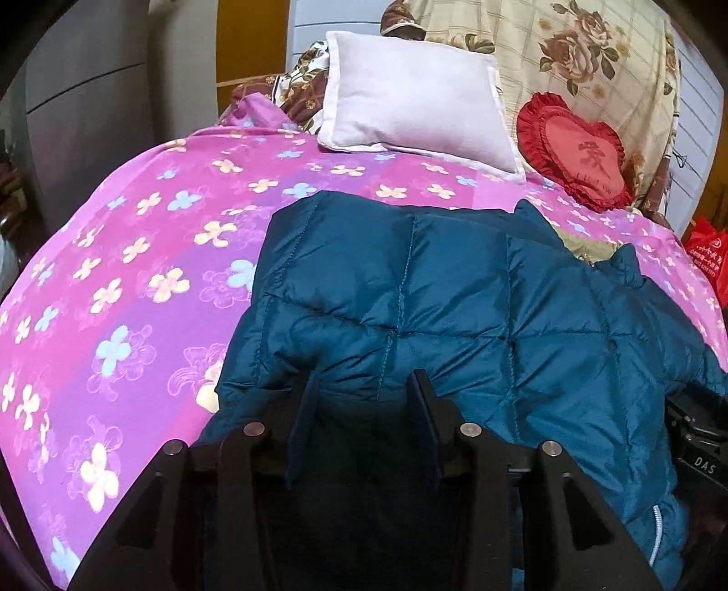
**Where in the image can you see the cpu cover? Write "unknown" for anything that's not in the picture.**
unknown

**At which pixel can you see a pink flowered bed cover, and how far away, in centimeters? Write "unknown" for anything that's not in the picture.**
column 137, row 273, 18.8 cm

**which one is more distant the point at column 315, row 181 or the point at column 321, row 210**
the point at column 315, row 181

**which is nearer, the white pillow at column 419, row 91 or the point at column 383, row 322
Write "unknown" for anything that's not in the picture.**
the point at column 383, row 322

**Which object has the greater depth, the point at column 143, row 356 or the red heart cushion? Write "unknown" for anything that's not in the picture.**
the red heart cushion

